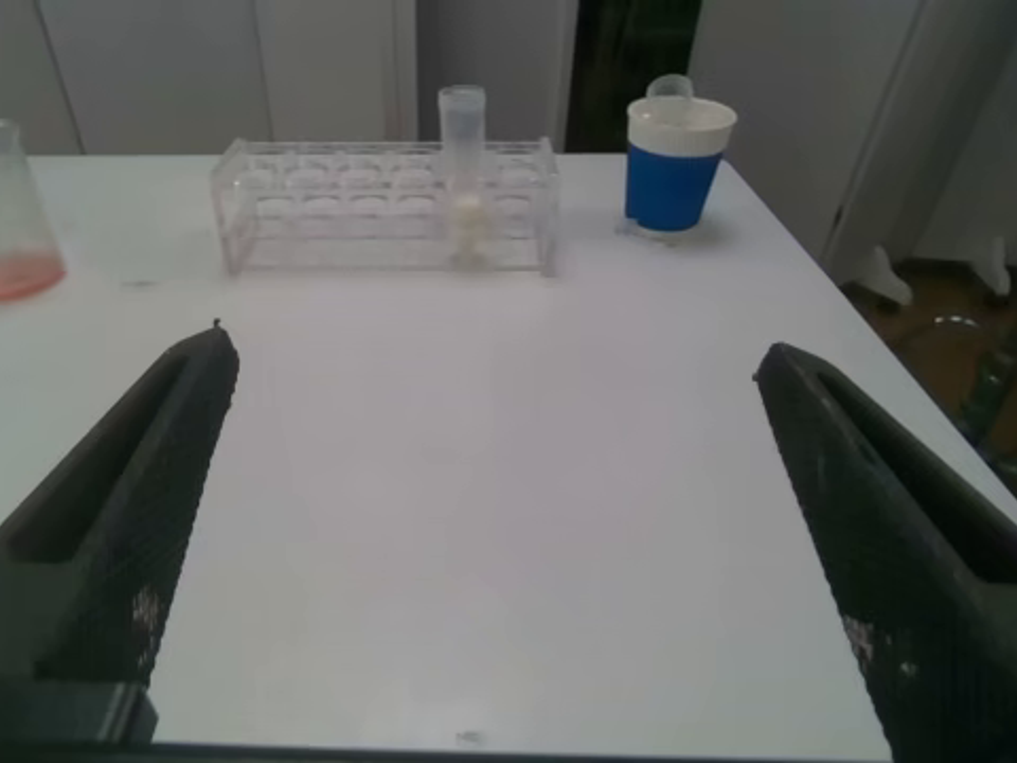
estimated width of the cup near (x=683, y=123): 2.7 in.
